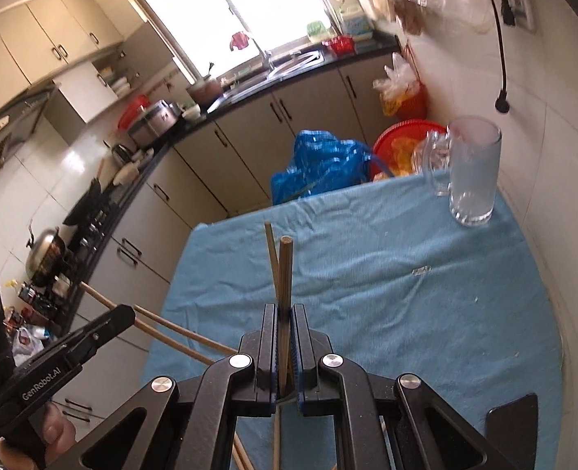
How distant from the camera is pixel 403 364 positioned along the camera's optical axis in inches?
10.06

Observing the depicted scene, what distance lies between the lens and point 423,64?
2.322 feet

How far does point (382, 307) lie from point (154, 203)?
4.225ft

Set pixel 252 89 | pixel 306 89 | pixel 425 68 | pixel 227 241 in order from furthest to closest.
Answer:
pixel 252 89, pixel 306 89, pixel 425 68, pixel 227 241

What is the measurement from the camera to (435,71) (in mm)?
642

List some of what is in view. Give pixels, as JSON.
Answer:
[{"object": "glass mug", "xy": [472, 172]}]

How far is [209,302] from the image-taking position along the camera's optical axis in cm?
45.3

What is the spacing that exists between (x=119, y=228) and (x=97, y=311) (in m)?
0.411

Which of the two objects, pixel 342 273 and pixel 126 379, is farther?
pixel 126 379

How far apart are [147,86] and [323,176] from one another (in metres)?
1.833

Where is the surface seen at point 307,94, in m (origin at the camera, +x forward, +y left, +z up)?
(1.152, -0.100, 0.725)

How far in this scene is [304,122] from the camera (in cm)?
127.9

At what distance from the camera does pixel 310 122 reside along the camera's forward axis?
4.175ft

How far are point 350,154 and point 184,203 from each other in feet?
3.765

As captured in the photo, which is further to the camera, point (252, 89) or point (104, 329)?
point (252, 89)

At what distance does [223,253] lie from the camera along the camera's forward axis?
527 millimetres

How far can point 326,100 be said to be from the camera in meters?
1.164

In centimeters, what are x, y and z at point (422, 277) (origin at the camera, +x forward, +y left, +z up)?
(31.4, -18.8, -5.8)
